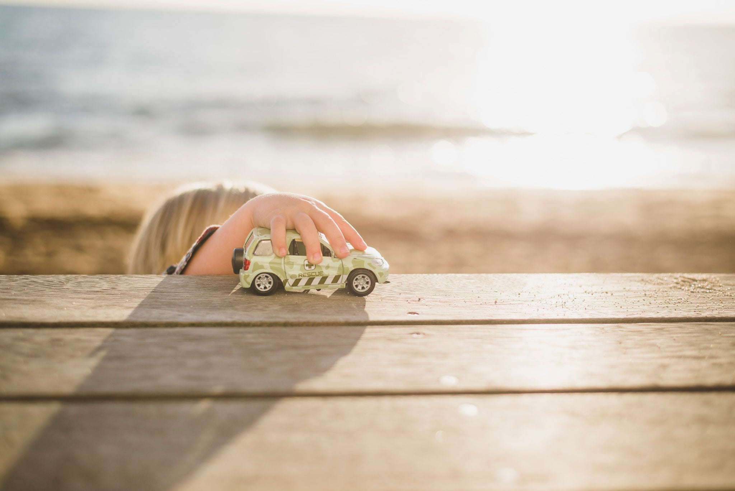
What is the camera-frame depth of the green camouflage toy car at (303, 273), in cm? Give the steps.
Edge pixels: (232, 261), (388, 263)
Physical span across the view ≈ 7.1 cm
Span in pixels = √((388 - 232)² + (263 - 261)²) = 156 px
Focal length ≈ 1600 px
Distance = focal length × physical span / span in pixels = 1600 × 7.1 / 156 = 72.8 cm
